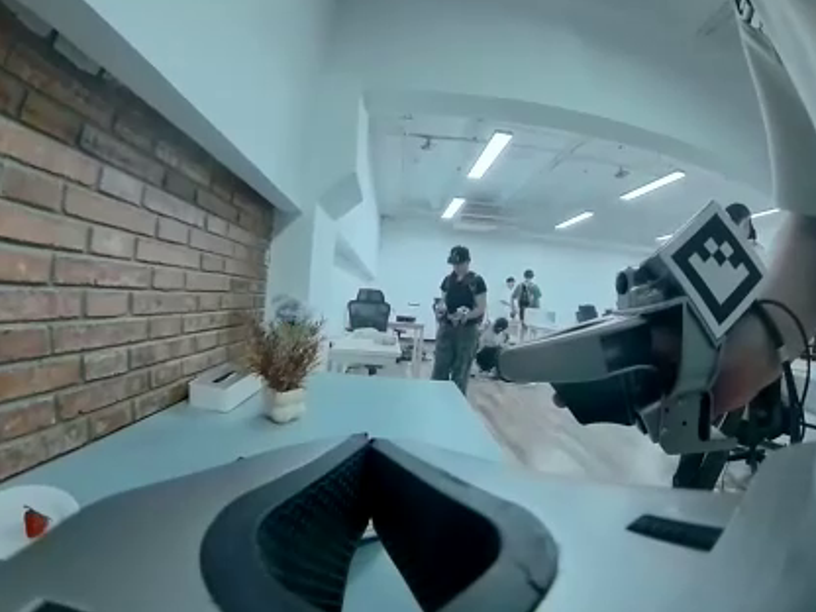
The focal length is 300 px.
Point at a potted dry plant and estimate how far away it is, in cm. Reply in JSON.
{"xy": [283, 348], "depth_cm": 65.3}
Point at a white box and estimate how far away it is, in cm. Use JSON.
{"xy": [222, 389], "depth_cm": 67.9}
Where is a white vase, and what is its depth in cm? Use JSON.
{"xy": [283, 407], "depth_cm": 65.3}
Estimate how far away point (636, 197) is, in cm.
407.1
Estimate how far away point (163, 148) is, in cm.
56.4
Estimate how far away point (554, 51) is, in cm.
131.8
